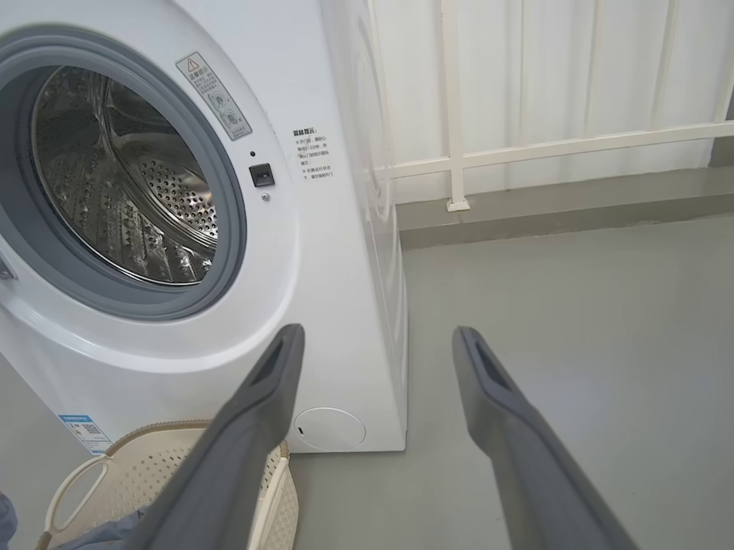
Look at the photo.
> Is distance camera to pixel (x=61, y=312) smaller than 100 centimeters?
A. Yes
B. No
A
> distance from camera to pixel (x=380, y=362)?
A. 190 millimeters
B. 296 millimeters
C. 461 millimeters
C
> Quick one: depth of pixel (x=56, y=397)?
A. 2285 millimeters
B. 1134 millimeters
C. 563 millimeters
C
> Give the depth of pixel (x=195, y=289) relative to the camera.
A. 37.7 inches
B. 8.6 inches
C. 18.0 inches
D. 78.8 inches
C
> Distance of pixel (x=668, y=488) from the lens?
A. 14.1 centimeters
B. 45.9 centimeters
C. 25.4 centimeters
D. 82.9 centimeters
B
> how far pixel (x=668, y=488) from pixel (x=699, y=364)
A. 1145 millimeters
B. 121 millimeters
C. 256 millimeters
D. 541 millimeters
C
